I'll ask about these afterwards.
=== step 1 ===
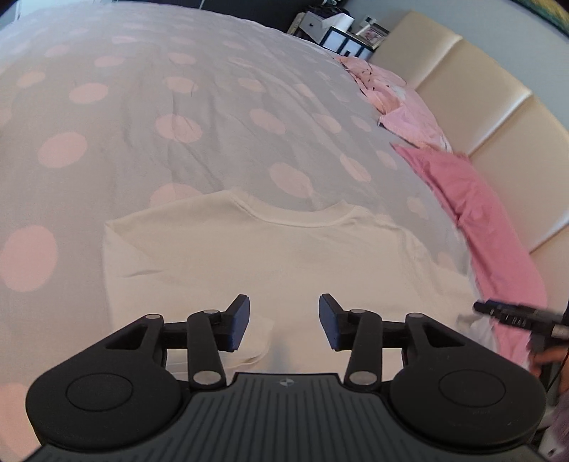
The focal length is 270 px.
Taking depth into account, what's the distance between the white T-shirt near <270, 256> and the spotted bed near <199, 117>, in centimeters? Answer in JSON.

{"result_cm": 25.9}

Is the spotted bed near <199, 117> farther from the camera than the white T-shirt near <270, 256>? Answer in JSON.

{"result": true}

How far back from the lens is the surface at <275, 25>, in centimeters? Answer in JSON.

{"result_cm": 163.7}

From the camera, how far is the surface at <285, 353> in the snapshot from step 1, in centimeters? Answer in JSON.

{"result_cm": 23.8}

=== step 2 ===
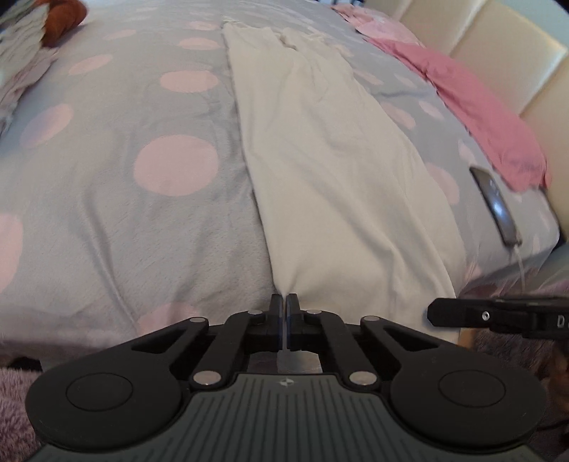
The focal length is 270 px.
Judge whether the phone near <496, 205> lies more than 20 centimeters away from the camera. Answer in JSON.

{"result": true}

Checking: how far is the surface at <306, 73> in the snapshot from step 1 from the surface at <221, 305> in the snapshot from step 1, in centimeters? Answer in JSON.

{"result_cm": 79.4}

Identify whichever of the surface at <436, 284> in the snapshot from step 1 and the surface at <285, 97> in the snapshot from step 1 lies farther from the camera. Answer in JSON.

{"result": "surface at <285, 97> in the snapshot from step 1"}

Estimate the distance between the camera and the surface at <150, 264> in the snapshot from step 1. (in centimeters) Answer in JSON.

{"result_cm": 22.4}

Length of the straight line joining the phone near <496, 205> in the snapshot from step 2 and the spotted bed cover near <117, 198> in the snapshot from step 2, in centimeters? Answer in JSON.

{"result_cm": 51.7}

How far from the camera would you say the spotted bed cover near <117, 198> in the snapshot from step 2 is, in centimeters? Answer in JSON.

{"result_cm": 17.0}

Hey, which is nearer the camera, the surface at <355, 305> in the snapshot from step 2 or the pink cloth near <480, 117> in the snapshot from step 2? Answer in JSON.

{"result": "surface at <355, 305> in the snapshot from step 2"}

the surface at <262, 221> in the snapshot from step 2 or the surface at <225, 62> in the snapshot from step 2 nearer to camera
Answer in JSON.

{"result": "surface at <262, 221> in the snapshot from step 2"}

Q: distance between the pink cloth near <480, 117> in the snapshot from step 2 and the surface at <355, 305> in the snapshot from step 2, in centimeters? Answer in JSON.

{"result_cm": 71.0}

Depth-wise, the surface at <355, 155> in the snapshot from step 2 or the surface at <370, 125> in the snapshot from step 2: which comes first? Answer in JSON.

{"result": "surface at <355, 155> in the snapshot from step 2"}

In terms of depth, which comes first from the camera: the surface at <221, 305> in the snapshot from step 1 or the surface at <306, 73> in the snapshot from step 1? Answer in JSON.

{"result": "surface at <221, 305> in the snapshot from step 1"}

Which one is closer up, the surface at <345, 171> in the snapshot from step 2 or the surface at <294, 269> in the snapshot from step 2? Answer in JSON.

{"result": "surface at <294, 269> in the snapshot from step 2"}

